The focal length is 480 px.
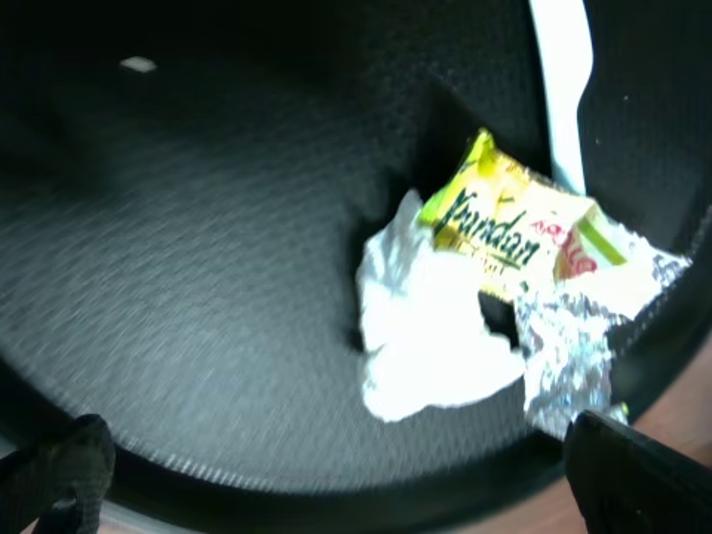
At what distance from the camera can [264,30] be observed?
0.483ft

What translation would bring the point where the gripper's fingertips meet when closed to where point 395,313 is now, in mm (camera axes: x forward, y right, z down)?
(86, 19, -16)

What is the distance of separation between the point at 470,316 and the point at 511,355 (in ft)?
0.087

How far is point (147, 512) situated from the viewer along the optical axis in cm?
16.7

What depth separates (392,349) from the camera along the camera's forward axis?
18.3cm

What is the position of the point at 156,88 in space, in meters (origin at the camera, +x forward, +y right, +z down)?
(0.142, -0.060, -0.054)

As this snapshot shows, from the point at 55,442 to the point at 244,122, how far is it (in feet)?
0.354

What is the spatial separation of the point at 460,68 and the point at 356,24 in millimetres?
41

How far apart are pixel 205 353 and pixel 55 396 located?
50 mm

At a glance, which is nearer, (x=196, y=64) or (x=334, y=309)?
(x=196, y=64)

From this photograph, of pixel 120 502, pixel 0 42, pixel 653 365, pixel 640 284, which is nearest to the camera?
pixel 0 42

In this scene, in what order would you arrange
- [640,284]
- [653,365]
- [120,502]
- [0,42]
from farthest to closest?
[653,365], [640,284], [120,502], [0,42]

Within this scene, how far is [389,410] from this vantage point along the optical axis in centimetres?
18.5

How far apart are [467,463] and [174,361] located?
0.469 ft

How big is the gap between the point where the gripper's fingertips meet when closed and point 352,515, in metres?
0.131

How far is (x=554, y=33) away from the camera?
176 mm

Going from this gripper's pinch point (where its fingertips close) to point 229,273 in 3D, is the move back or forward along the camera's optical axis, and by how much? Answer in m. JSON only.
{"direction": "forward", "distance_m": 0.070}

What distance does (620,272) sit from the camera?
0.189 metres

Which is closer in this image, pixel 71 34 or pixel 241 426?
pixel 71 34

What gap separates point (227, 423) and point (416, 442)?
8.4 centimetres

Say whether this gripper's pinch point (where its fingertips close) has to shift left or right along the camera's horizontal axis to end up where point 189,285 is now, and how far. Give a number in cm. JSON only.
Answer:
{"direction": "left", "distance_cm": 5.2}

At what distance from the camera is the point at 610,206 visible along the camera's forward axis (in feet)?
0.692

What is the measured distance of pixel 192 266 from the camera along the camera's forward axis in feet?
0.525

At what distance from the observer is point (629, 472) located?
0.249ft

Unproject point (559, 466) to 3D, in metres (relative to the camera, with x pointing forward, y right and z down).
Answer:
(0.230, 0.097, 0.095)

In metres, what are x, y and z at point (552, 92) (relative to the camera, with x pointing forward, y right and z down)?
(0.182, 0.073, -0.065)

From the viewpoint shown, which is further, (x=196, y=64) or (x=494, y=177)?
(x=494, y=177)
